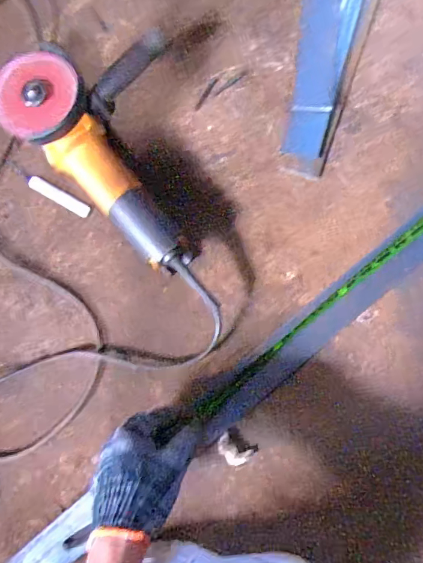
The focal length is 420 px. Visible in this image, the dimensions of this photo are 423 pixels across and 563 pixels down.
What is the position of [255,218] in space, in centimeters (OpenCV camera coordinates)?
(5.5, -8.0, 52.2)

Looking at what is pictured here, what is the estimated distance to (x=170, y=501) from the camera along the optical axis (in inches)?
14.72

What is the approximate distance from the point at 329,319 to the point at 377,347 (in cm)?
6.4

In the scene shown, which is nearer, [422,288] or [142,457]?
[142,457]

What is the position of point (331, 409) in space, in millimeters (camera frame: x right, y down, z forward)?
(140, 149, 482)

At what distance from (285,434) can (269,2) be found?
0.56 m

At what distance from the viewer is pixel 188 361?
1.623 feet

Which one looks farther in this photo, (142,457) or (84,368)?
(84,368)

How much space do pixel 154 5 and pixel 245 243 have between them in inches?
14.64

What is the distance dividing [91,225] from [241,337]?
0.24 meters

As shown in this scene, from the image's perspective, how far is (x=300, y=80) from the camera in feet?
1.79

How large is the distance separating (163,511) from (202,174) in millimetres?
378

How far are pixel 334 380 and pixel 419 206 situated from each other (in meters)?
0.23

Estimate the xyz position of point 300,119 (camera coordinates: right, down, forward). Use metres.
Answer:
(0.114, -0.208, 0.533)

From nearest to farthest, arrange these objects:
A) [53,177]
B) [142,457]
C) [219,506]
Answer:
1. [142,457]
2. [219,506]
3. [53,177]

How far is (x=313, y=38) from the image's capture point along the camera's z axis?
556mm

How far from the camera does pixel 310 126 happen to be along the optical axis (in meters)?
0.53

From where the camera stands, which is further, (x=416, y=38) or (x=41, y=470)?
(x=416, y=38)

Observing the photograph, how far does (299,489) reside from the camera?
1.529 feet

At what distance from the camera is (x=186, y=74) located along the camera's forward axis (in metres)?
0.55

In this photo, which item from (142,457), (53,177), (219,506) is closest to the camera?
(142,457)

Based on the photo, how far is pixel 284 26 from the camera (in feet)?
1.84

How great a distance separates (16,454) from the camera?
1.688 ft
